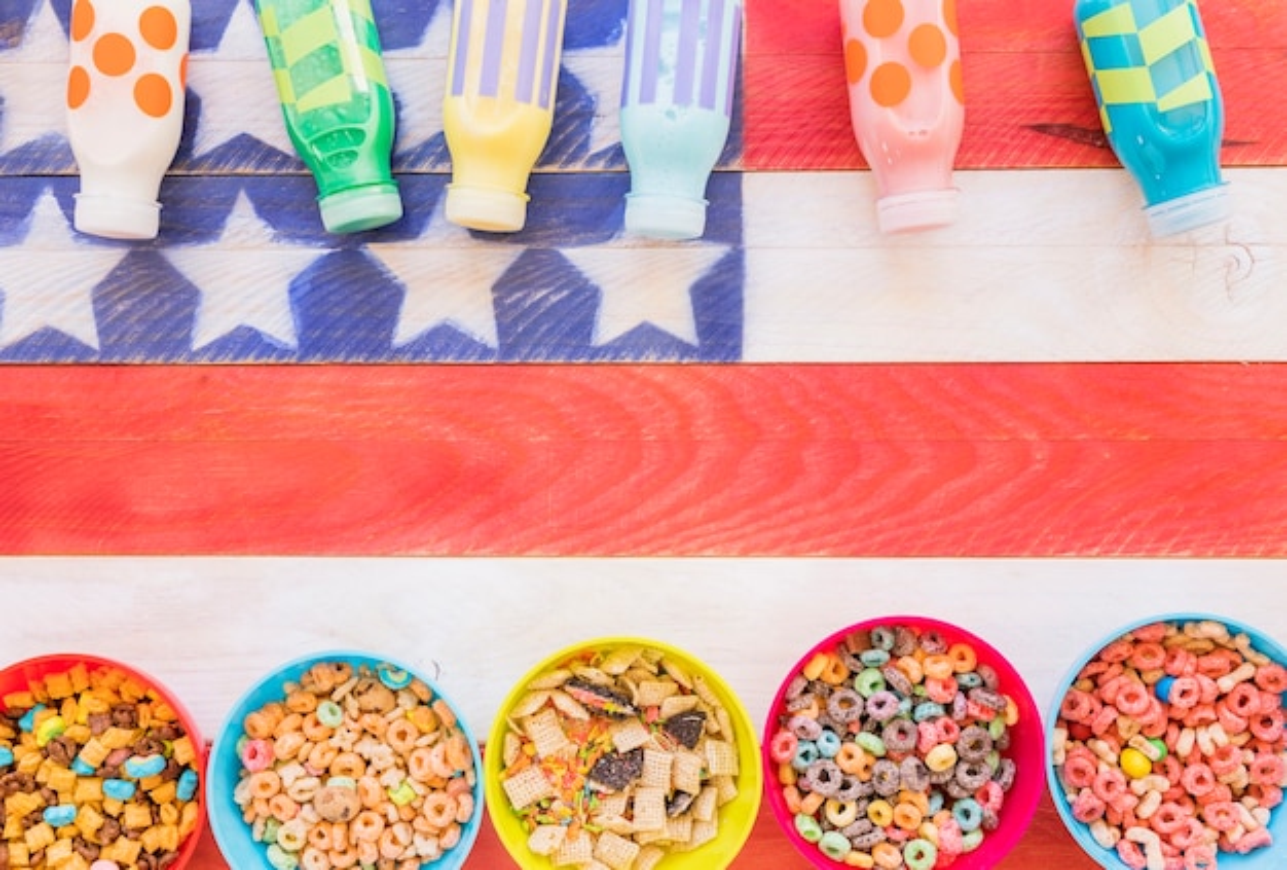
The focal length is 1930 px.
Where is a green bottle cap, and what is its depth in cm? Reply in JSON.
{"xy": [360, 208], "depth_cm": 90.8}
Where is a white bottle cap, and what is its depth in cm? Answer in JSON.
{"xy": [116, 216], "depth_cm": 91.0}
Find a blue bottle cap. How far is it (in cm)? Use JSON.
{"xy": [665, 216], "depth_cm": 90.1}
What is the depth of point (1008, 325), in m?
0.935
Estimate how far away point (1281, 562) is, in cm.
92.6
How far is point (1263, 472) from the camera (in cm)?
93.1
